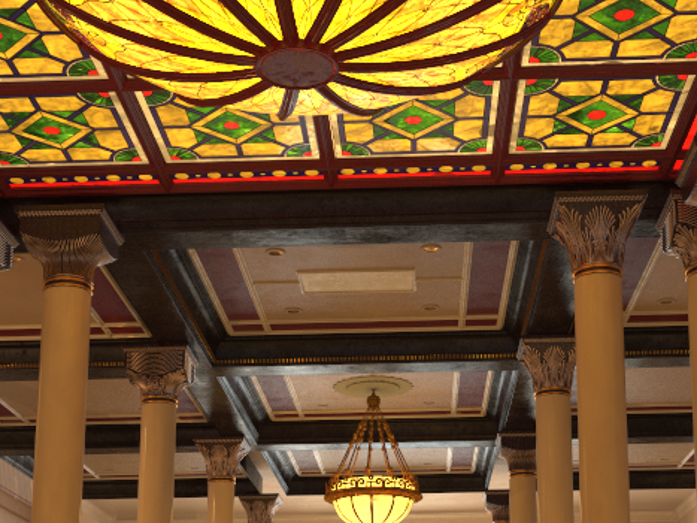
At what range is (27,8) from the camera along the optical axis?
7.88 meters

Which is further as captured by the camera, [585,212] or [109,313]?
[109,313]

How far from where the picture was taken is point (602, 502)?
29.2ft

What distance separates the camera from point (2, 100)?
892cm

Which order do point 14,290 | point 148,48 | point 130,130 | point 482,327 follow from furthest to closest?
point 482,327
point 14,290
point 130,130
point 148,48

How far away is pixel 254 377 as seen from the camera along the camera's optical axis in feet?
50.0

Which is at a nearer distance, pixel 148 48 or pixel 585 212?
pixel 148 48

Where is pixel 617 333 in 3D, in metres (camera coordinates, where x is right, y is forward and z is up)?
(1.95, 9.37, -0.52)

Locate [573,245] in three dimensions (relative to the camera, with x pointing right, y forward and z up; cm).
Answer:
(166, 964, 10)

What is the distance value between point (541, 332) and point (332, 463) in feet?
26.0

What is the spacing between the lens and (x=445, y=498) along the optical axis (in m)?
23.4

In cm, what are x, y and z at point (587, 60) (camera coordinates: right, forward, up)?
(149, 843, 123)

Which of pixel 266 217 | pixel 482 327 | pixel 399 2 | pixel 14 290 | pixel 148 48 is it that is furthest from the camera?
pixel 482 327

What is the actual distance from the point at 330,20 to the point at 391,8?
0.32 metres

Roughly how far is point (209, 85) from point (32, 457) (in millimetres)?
12630

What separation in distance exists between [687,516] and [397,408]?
9.68 m

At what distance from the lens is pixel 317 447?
1746 centimetres

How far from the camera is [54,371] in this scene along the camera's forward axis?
9.50 m

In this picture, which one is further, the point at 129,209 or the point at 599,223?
the point at 129,209

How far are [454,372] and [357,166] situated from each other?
5.85 m

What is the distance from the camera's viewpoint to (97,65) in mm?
8483

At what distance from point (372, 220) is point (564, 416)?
143 inches

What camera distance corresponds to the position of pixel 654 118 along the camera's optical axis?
9160mm
